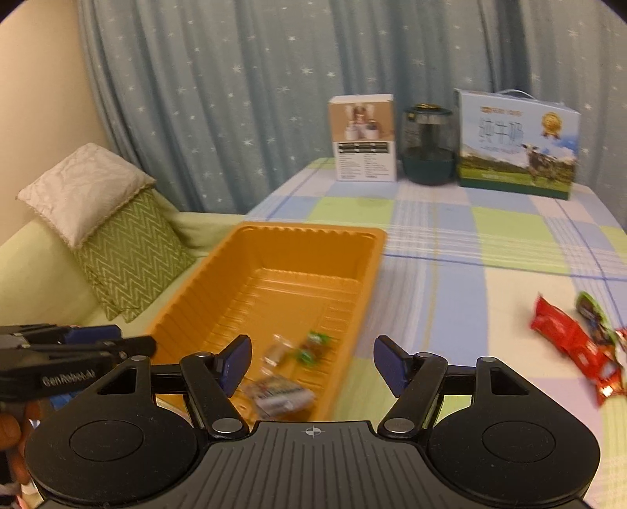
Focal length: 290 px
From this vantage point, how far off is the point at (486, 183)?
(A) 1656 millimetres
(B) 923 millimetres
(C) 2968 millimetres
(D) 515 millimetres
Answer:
D
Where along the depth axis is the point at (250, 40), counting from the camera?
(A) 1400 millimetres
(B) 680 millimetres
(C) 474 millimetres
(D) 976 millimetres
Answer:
B
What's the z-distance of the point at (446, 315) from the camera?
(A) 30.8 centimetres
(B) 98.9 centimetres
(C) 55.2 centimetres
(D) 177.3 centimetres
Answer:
A
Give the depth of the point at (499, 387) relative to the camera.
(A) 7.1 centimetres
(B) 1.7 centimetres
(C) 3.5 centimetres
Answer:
A
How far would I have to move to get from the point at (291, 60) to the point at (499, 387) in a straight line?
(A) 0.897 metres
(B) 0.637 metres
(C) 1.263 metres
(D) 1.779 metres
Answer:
A
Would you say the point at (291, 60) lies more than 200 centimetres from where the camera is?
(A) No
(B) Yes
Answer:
A
